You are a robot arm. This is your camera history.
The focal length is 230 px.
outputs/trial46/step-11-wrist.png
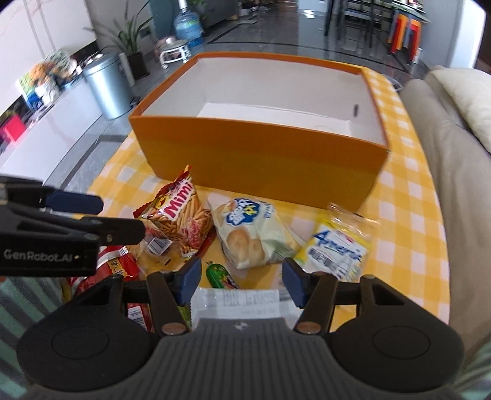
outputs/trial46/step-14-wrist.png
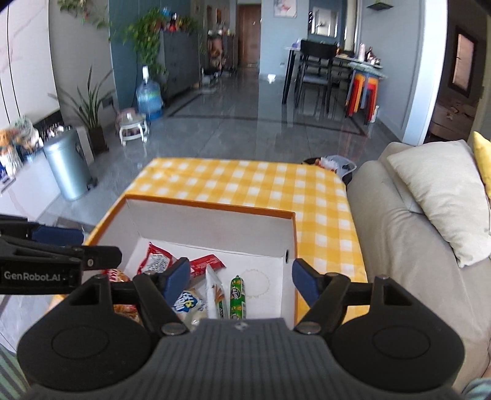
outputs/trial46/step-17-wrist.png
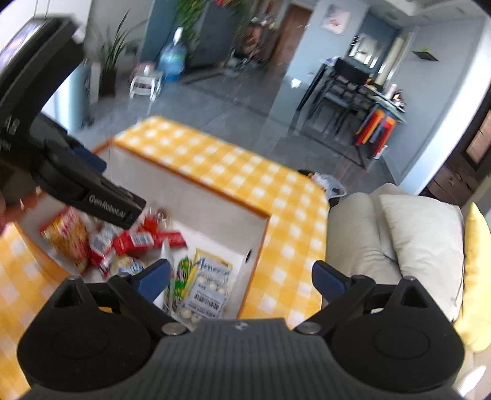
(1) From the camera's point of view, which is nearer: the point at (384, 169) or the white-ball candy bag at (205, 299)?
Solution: It's the white-ball candy bag at (205, 299).
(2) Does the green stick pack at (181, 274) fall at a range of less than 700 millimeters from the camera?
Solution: Yes.
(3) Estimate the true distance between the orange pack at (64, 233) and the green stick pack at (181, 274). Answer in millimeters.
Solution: 181 millimeters
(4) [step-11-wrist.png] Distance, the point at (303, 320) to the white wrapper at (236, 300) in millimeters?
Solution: About 147 millimeters.
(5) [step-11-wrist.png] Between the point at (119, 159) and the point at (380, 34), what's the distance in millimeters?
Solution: The distance is about 4089 millimeters.
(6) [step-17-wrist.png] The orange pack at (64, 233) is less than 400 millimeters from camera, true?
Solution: Yes.
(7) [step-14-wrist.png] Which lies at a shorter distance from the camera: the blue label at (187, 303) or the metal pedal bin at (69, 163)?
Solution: The blue label, by the look of it.
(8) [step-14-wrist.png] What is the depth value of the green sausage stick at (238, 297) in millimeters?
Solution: Maybe 322 millimeters.
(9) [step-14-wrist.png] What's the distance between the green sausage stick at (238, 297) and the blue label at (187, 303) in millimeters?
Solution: I get 84 millimeters.
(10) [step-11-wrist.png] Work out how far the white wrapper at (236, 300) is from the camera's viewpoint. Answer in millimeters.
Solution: Roughly 196 millimeters.
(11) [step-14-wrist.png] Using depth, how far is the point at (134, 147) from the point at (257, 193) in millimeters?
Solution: Looks like 1495 millimeters.
